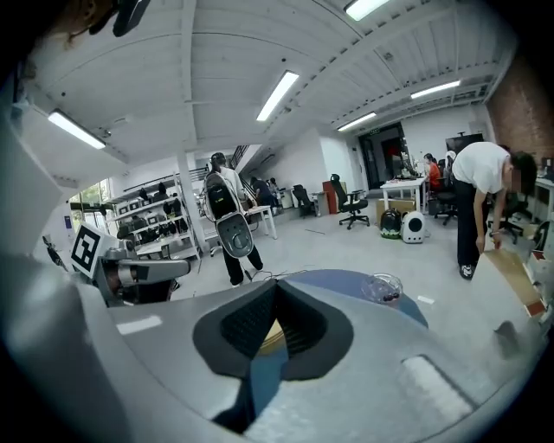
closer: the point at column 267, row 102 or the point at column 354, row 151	The point at column 267, row 102
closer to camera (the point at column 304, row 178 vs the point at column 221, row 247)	The point at column 221, row 247
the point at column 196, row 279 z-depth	1.7 meters
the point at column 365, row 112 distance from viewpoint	2.5 meters
